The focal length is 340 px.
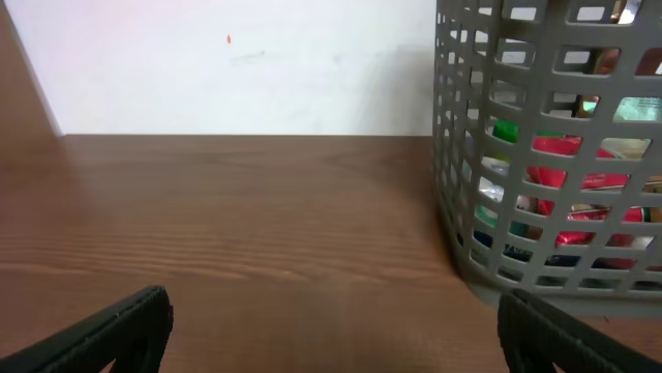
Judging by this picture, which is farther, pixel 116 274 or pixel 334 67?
pixel 334 67

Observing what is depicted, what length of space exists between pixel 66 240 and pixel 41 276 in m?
0.055

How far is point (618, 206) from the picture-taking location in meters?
0.205

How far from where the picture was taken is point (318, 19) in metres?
0.528

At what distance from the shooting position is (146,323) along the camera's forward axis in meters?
0.085

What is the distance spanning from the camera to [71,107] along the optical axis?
2.025 feet

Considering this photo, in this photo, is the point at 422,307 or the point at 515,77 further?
the point at 422,307

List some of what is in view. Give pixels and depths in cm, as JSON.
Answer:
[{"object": "container", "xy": [548, 155], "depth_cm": 19.4}]

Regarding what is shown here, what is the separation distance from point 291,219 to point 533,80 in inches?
11.65

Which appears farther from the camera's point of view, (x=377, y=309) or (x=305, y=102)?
(x=305, y=102)

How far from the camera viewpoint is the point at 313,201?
1.438ft

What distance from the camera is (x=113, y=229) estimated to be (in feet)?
1.299

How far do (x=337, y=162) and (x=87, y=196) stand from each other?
35.8 cm

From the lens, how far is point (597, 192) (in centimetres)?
20.1

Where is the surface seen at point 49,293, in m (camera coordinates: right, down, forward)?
(-0.269, 0.101, 0.314)

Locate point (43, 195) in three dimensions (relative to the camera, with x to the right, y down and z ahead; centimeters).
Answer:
(-40.4, 1.2, 46.4)

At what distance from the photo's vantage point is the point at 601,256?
0.760 feet

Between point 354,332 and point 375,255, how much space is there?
0.095m
